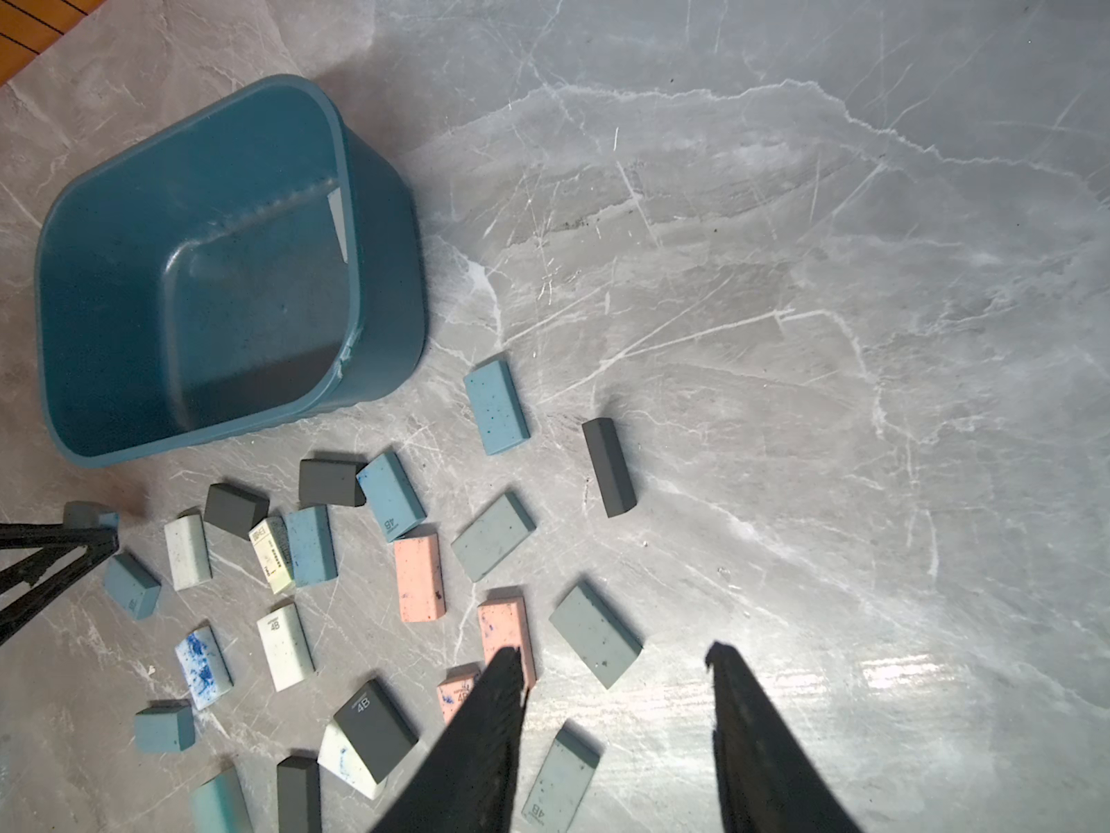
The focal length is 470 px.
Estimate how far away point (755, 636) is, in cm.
22.6
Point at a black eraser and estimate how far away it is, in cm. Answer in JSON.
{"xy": [329, 484], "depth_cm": 29.0}
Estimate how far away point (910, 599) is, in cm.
20.8
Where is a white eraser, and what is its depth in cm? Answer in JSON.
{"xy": [278, 626], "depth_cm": 29.7}
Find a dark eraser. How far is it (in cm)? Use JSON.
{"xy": [601, 435], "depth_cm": 22.8}
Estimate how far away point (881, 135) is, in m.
0.218
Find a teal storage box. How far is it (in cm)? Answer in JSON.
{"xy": [232, 310], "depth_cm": 32.6}
